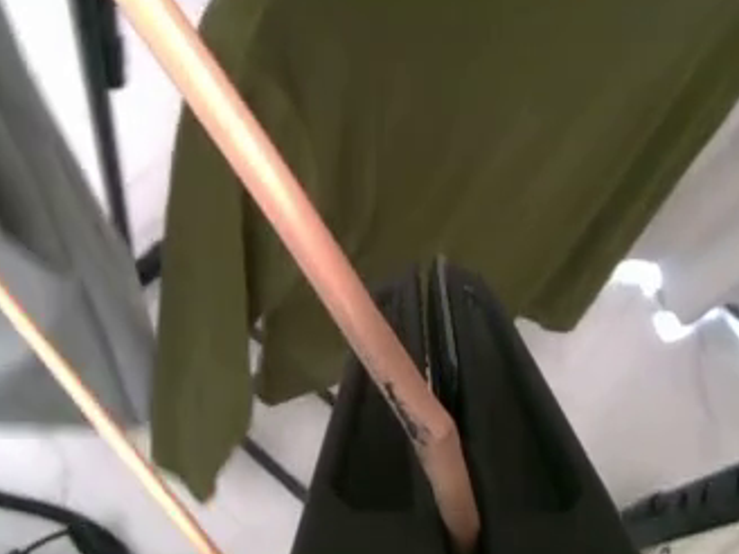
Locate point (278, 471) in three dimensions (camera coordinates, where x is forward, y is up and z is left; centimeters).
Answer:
(112.3, -30.2, 14.3)

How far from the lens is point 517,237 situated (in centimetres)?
60.5

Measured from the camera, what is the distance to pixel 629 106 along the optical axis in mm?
509

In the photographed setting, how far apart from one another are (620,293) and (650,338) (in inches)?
4.05

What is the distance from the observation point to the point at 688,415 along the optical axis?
1319 millimetres

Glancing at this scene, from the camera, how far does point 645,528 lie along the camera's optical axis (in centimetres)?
67.0

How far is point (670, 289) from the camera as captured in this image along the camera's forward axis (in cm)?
139.2

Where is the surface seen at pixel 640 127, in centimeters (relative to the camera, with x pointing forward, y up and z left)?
(53.6, 10.9, -19.7)

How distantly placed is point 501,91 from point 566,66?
0.139ft

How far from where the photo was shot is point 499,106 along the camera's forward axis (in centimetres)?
47.1

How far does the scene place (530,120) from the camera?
49.0cm

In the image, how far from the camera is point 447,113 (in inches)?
18.16

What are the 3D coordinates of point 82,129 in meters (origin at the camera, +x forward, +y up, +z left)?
(1.342, 0.271, 0.528)

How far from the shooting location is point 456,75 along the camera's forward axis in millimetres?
437
